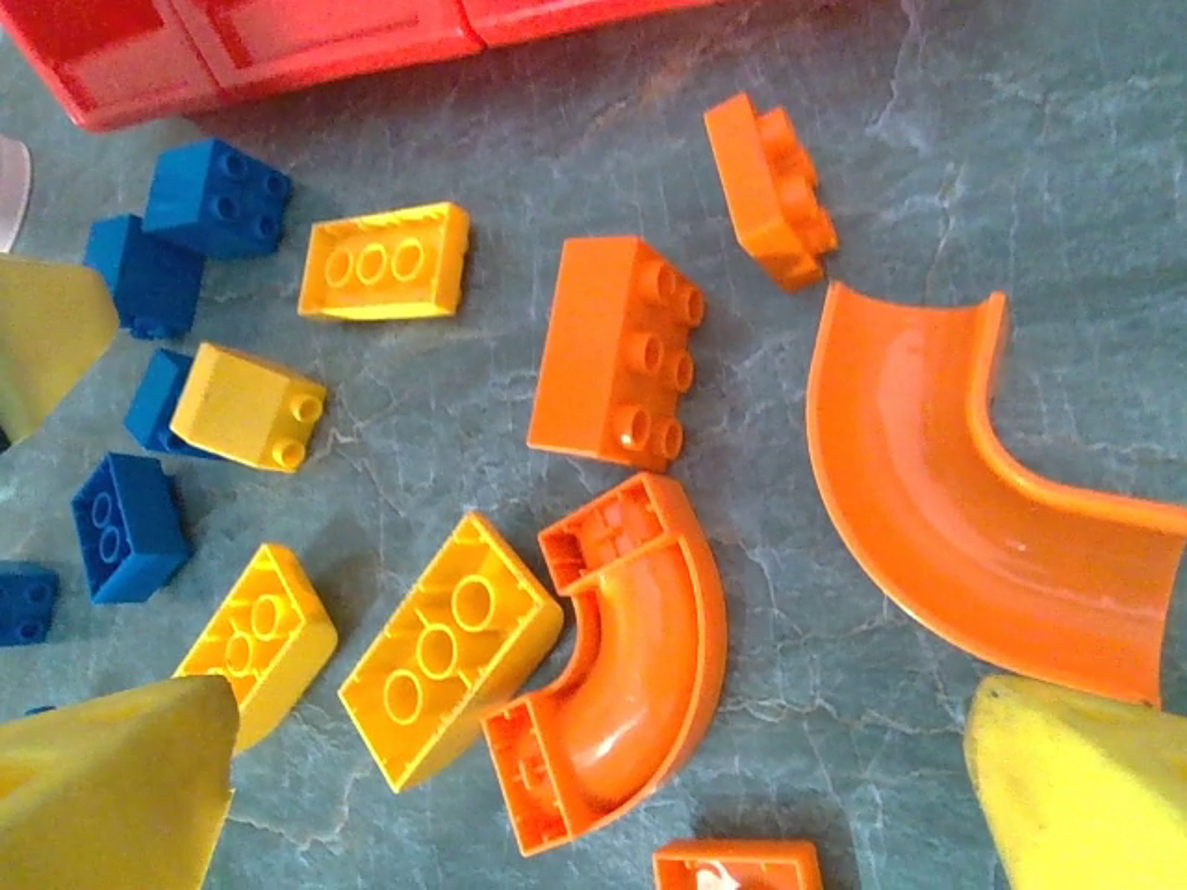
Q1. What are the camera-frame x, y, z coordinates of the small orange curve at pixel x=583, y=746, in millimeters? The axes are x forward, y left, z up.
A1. (161, 4, -69)

